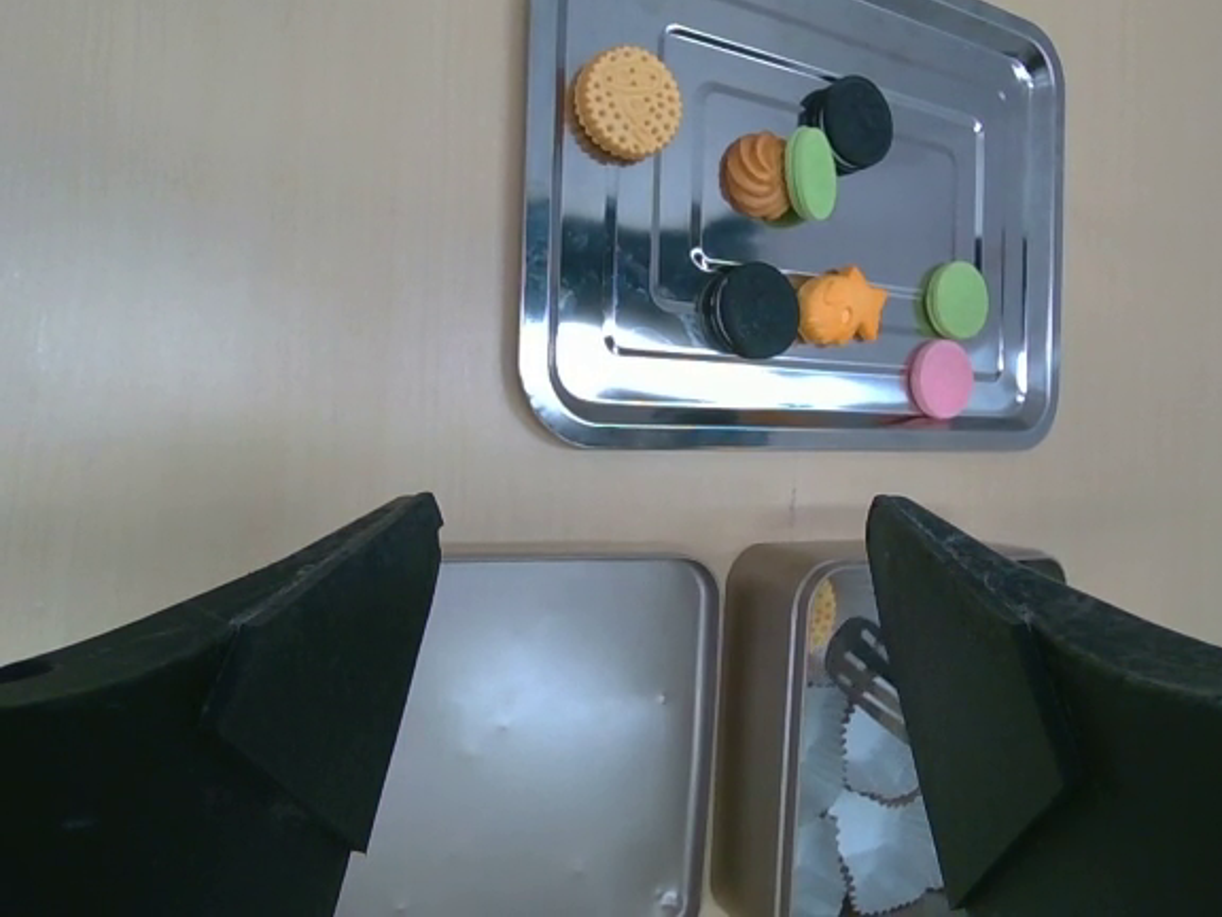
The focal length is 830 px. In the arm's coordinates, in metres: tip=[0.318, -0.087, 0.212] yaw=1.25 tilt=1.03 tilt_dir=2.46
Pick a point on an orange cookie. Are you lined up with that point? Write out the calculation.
Orange cookie: pixel (629, 105)
Going straight down, the gripper lands at: (408, 481)
Offset right in the image: about 0.087 m
Offset up in the image: about 0.161 m
Image right, in the arm's axes = (cos(yaw), sin(yaw)) = (cos(1.25), sin(1.25)) = (0.315, 0.949)
Image up, in the arm's axes = (-sin(yaw), cos(yaw)) = (-0.949, 0.315)
Move = offset right * image right + offset up * image up = 0.087 * (0.315, 0.949) + 0.161 * (-0.949, 0.315) = (-0.125, 0.133) m
Goal = tip + move = (0.318, -0.087) + (-0.125, 0.133) = (0.193, 0.046) m
Distance to move = sqrt((-0.125)^2 + 0.133^2) = 0.183 m
Lined up (within 0.02 m)? 0.183 >= 0.02, so no
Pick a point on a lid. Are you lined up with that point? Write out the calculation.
Lid: pixel (554, 748)
Going straight down, the gripper lands at: (408, 481)
Offset right in the image: about 0.063 m
Offset up in the image: about -0.115 m
Image right, in the arm's axes = (cos(yaw), sin(yaw)) = (cos(1.25), sin(1.25)) = (0.315, 0.949)
Image up, in the arm's axes = (-sin(yaw), cos(yaw)) = (-0.949, 0.315)
Move = offset right * image right + offset up * image up = 0.063 * (0.315, 0.949) + (-0.115) * (-0.949, 0.315) = (0.129, 0.024) m
Goal = tip + move = (0.318, -0.087) + (0.129, 0.024) = (0.447, -0.063) m
Distance to move = sqrt(0.129^2 + 0.024^2) = 0.131 m
Lined up (within 0.02 m)? 0.131 >= 0.02, so no
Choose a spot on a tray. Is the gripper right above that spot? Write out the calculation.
Tray: pixel (760, 9)
Going straight down, the gripper lands at: (408, 481)
Offset right in the image: about 0.164 m
Offset up in the image: about 0.229 m
Image right, in the arm's axes = (cos(yaw), sin(yaw)) = (cos(1.25), sin(1.25)) = (0.315, 0.949)
Image up, in the arm's axes = (-sin(yaw), cos(yaw)) = (-0.949, 0.315)
Move = offset right * image right + offset up * image up = 0.164 * (0.315, 0.949) + 0.229 * (-0.949, 0.315) = (-0.166, 0.228) m
Goal = tip + move = (0.318, -0.087) + (-0.166, 0.228) = (0.152, 0.141) m
Distance to move = sqrt((-0.166)^2 + 0.228^2) = 0.282 m
Lined up (within 0.02 m)? 0.282 >= 0.02, so no
